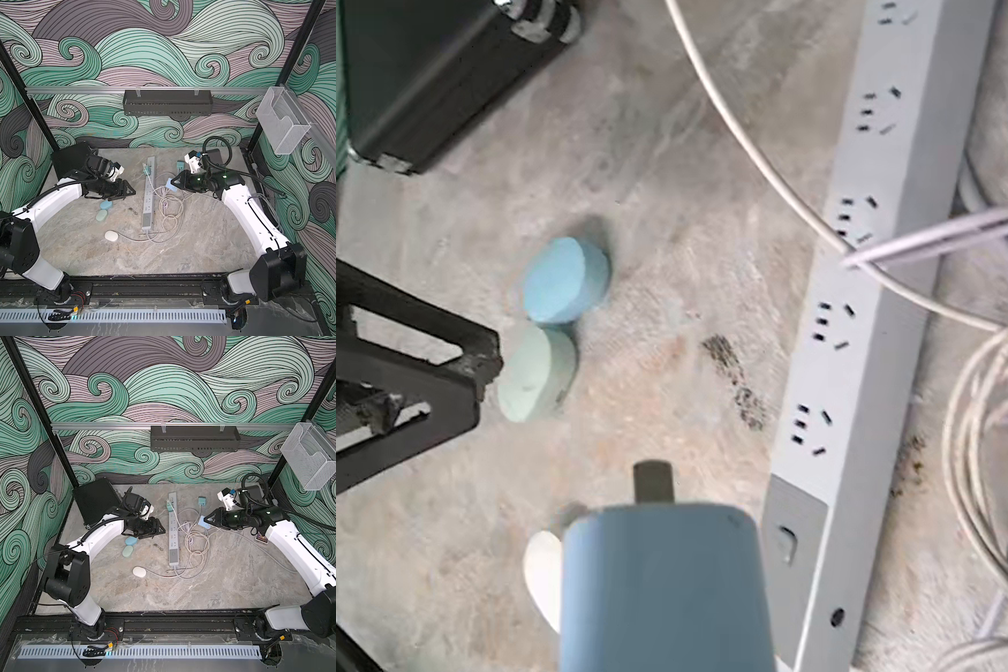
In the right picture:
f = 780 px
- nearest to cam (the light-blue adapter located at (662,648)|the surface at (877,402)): light-blue adapter located at (662,648)
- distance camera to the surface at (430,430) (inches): 10
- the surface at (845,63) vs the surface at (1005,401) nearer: surface at (1005,401)
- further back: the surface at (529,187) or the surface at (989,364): surface at (529,187)
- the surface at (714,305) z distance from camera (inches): 16
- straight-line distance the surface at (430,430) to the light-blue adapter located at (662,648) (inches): 7
